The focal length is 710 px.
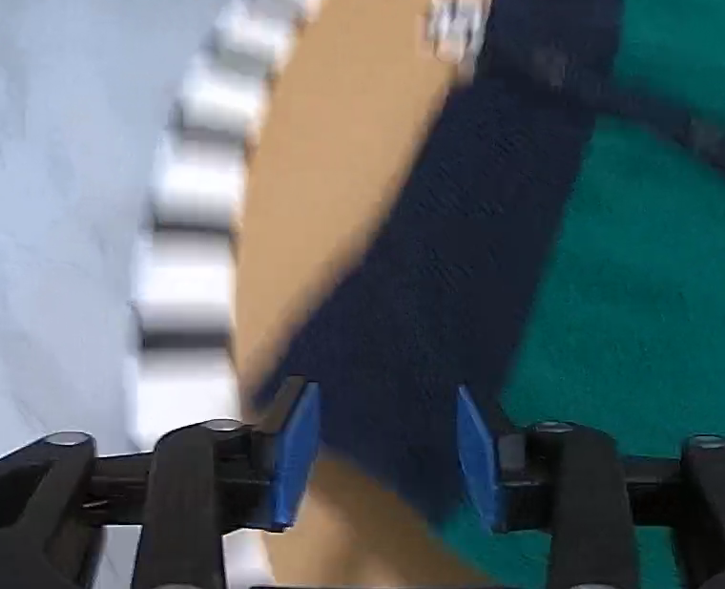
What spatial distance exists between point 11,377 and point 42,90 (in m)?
0.577

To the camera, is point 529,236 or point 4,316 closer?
point 529,236

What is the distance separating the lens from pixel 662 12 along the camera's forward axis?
337 mm

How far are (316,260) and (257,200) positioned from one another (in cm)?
2.9

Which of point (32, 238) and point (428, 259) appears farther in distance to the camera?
point (32, 238)

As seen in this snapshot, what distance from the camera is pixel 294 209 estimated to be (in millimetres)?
239

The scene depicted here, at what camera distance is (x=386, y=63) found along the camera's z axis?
282 mm

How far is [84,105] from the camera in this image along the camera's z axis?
1.199 meters

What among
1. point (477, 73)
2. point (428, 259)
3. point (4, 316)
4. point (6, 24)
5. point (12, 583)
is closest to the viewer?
point (12, 583)

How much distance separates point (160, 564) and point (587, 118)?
265mm

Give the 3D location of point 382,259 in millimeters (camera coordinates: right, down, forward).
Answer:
(6, -11, 235)

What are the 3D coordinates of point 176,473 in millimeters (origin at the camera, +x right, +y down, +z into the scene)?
(-25, 24, 92)

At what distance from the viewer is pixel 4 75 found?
3.957ft

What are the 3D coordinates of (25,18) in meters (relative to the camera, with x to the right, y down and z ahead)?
(-0.706, -0.553, 1.302)

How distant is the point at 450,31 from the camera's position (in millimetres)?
301

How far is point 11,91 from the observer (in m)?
1.188

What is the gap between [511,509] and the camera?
0.102 m

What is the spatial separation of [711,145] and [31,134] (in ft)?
3.759

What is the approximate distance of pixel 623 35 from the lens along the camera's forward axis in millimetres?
322

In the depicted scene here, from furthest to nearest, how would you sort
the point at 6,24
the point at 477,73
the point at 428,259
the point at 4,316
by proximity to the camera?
the point at 6,24
the point at 4,316
the point at 477,73
the point at 428,259

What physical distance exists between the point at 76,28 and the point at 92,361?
0.745m

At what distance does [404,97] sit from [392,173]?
0.128ft

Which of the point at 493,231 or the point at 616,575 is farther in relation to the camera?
the point at 493,231
